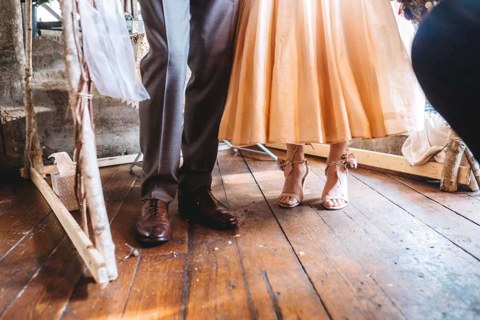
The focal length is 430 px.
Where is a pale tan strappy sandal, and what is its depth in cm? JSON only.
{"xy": [287, 171], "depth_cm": 154.3}
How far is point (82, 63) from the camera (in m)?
0.985
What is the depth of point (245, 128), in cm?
137.7
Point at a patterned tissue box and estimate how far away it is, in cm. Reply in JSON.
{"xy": [65, 190], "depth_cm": 152.2}
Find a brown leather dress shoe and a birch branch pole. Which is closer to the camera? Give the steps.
Brown leather dress shoe: at (205, 209), depth ≈ 136.3 cm
Birch branch pole: at (451, 162), depth ≈ 164.6 cm
Comparison: 136.3 < 164.6
Answer: brown leather dress shoe
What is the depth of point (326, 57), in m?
1.338
